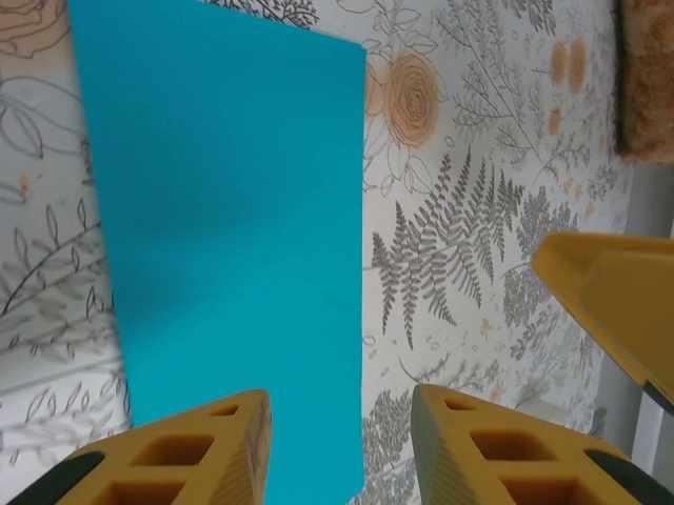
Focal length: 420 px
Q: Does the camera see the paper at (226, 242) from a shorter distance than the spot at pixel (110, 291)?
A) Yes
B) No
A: B)
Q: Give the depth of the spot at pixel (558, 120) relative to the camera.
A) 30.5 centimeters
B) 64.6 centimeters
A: A)
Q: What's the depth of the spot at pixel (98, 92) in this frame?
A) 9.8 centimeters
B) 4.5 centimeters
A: A)
